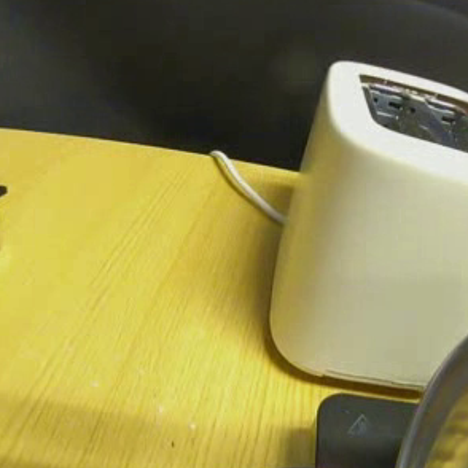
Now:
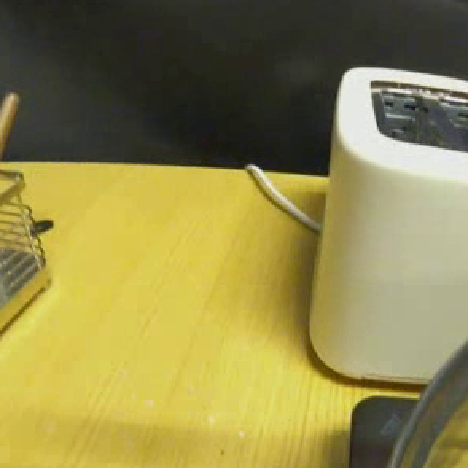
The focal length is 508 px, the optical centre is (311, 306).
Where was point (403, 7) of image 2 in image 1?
[393, 11]
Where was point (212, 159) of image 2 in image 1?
[178, 142]
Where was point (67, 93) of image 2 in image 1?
[42, 60]
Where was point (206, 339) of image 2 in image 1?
[157, 323]
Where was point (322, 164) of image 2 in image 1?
[293, 157]
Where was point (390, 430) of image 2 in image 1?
[361, 429]
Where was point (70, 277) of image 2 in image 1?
[20, 247]
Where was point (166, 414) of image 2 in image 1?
[111, 399]
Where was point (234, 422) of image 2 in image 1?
[184, 412]
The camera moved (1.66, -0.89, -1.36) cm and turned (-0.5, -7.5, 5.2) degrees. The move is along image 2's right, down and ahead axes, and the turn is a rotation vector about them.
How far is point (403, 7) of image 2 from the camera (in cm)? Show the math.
Match in image 1: (393, 11)
Lens distortion: too large to triangulate
Estimated depth ≈ 50.4 cm
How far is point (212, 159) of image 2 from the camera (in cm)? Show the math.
Match in image 1: (178, 142)
Lens distortion: too large to triangulate
Estimated depth ≈ 64.8 cm
